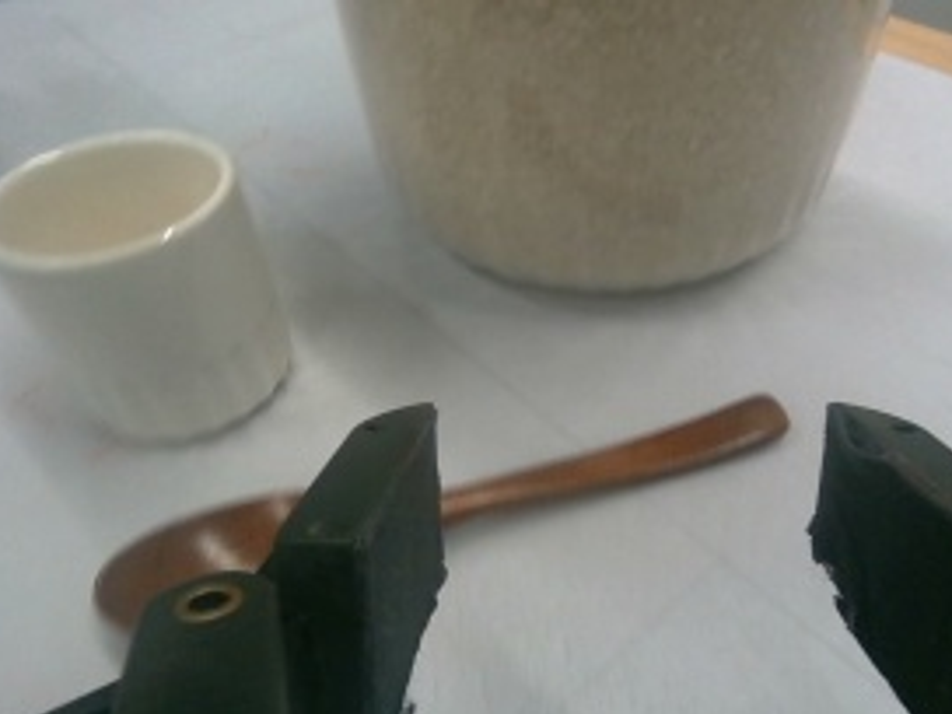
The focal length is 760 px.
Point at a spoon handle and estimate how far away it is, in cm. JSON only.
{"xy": [747, 425], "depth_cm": 22.3}
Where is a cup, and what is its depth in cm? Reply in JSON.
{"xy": [173, 292], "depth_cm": 18.9}
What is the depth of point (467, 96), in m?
0.203
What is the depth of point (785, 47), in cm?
19.4
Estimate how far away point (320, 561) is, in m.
0.070
